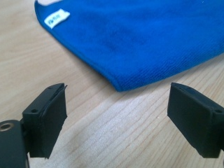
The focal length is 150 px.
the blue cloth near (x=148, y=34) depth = 19.6 cm.
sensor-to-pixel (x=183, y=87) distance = 9.5 cm.
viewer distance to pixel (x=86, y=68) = 16.7 cm.
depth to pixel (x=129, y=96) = 15.2 cm.
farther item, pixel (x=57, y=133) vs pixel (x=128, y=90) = Pixel (x=128, y=90).
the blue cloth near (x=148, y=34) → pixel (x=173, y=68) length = 6.0 cm.
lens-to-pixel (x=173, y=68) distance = 16.2 cm.
